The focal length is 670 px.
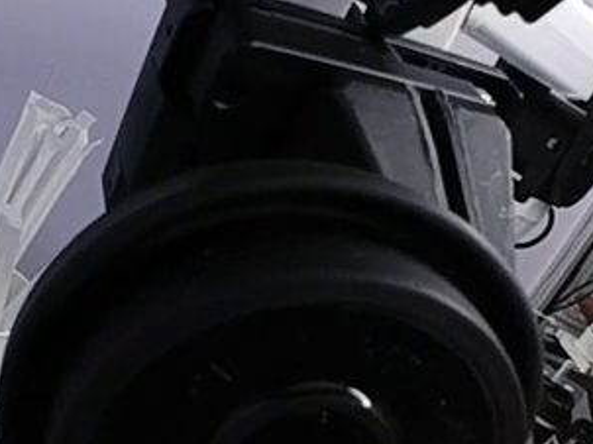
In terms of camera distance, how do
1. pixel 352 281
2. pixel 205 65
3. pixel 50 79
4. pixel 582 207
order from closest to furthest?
pixel 352 281, pixel 205 65, pixel 50 79, pixel 582 207

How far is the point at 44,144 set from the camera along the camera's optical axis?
1.420 feet

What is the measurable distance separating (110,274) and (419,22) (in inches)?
3.78

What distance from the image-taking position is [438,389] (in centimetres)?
9.2

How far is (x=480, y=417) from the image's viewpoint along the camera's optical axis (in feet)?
0.31

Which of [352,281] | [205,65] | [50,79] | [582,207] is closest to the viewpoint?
[352,281]

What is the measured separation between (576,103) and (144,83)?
0.34 metres

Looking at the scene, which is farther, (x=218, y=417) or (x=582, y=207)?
(x=582, y=207)

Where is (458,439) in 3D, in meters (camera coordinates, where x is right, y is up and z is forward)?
(0.024, -0.033, 0.096)

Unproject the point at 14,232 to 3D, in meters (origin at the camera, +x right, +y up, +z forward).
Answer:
(-0.193, -0.010, 0.433)

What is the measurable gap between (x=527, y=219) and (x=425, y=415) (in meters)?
0.38

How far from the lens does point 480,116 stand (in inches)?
5.76

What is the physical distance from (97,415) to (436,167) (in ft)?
0.27

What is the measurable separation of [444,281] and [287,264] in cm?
2.4

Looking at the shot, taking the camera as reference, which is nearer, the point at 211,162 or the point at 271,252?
the point at 271,252

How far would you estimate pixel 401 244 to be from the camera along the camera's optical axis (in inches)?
3.68

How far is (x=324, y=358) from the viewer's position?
87 millimetres

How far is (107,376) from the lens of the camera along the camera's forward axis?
0.08m

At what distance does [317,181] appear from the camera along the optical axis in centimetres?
9.0

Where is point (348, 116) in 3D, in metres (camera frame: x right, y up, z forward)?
(0.010, 0.020, 0.124)

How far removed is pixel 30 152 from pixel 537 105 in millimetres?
344

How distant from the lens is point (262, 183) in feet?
0.29

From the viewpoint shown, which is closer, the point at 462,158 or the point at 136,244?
the point at 136,244
